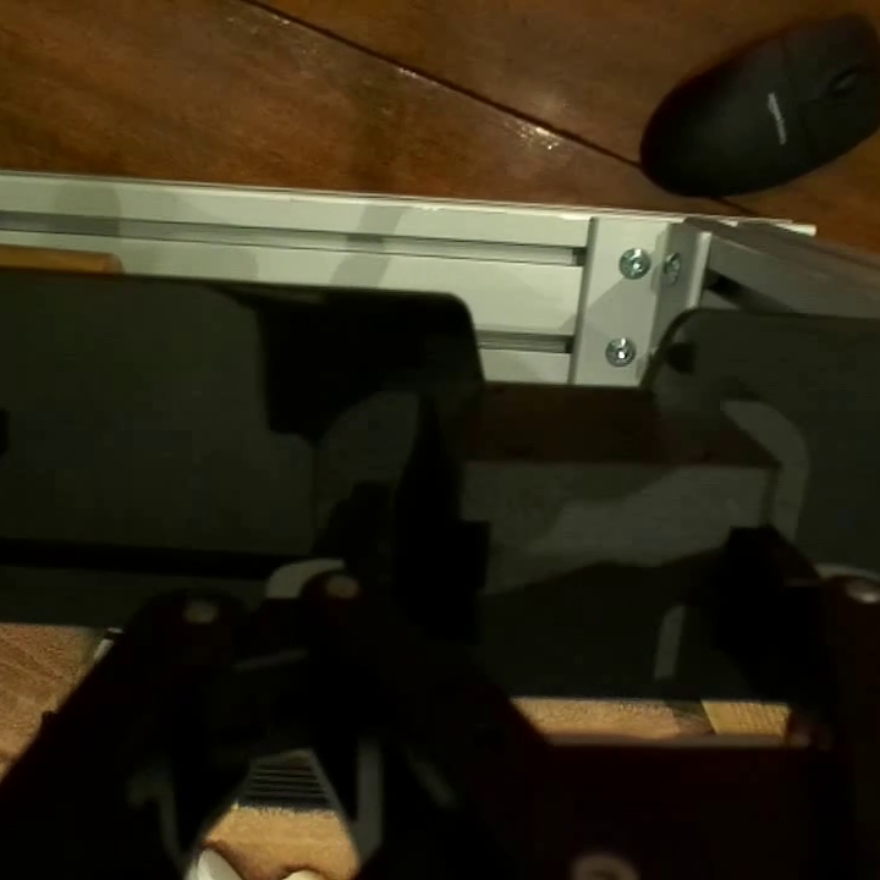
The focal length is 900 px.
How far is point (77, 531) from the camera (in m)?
0.20
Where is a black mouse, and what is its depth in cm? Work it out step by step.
Position in the image: (766, 117)
Endpoints: (738, 55), (796, 177)
Span in the image = √((796 - 738)² + (177 - 55)²) = 135 px
Physical span ≈ 6.0 cm
Depth = focal length · physical span / span in the image = 900 · 6.0 / 135 = 40.0 cm
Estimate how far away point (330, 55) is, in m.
0.41
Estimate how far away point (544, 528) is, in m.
0.15
